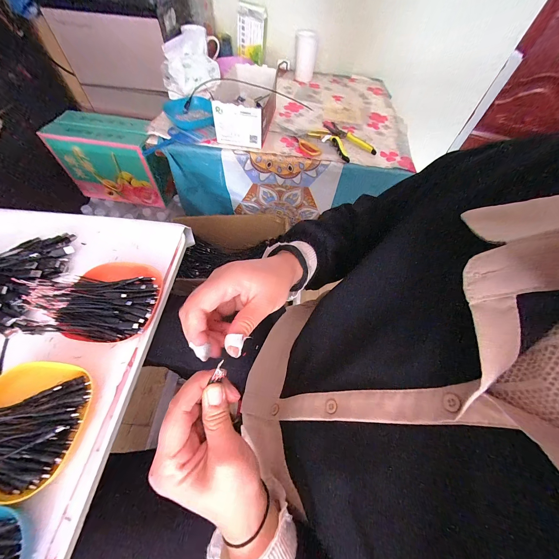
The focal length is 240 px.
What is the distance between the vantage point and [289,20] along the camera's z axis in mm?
737

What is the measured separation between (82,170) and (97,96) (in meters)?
0.241

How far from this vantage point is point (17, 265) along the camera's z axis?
39.7 centimetres

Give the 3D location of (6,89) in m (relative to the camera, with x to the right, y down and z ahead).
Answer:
(-0.748, -0.521, 0.649)

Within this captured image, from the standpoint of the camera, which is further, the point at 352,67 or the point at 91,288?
the point at 352,67

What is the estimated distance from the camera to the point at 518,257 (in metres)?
0.133

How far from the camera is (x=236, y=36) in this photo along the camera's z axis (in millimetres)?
805

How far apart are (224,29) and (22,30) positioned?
1.831 feet

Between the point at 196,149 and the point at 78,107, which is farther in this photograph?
the point at 78,107

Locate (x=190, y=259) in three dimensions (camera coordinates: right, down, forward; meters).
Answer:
(-0.264, -0.060, 0.706)

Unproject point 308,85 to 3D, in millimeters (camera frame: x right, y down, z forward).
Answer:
(103, -693, 847)

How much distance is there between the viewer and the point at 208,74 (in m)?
0.707

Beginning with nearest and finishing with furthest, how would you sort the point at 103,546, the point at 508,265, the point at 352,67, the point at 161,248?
the point at 508,265
the point at 103,546
the point at 161,248
the point at 352,67

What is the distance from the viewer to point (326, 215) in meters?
0.373

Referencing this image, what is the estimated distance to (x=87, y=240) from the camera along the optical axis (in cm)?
46.5

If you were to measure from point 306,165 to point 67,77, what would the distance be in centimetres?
79.9

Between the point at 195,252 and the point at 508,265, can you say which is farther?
the point at 195,252

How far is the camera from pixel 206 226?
82.5 centimetres

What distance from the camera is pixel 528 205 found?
168mm

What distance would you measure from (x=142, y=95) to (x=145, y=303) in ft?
2.526

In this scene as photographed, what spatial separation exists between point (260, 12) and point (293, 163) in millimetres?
551

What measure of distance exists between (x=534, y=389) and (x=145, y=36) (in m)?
0.963

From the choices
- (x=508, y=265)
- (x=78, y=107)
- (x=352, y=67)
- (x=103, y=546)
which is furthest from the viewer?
(x=352, y=67)
